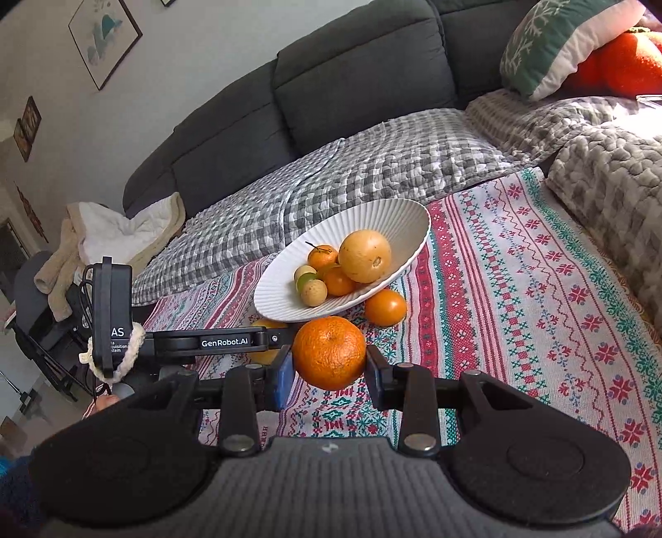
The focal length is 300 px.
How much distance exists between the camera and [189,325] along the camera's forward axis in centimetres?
47.0

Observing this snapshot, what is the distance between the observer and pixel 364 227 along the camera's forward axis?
0.38 m

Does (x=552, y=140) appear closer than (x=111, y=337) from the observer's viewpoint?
No

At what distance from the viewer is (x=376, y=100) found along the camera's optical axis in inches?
29.60

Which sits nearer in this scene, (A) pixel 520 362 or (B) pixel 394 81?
(A) pixel 520 362

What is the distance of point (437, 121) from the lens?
0.59 meters

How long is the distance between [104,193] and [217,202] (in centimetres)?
118.3

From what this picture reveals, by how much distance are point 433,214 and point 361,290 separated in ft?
0.43

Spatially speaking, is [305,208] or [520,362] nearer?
[520,362]

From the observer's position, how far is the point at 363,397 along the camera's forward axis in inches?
8.49

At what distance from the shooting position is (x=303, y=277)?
318 millimetres

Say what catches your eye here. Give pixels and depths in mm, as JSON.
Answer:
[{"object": "white ribbed plate", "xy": [409, 219], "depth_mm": 325}, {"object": "small orange fruit", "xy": [384, 306], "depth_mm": 255}, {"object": "mandarin", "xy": [329, 352], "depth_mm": 123}, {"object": "large yellow-orange fruit", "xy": [364, 256], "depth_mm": 272}]

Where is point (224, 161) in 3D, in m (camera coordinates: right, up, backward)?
(-0.389, 0.447, -1.049)

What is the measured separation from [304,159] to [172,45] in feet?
3.32

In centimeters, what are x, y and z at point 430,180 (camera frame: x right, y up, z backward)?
(13.2, 13.1, -37.0)

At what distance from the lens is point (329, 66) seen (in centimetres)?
76.7

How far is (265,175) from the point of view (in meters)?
1.00

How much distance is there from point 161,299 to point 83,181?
1747 millimetres
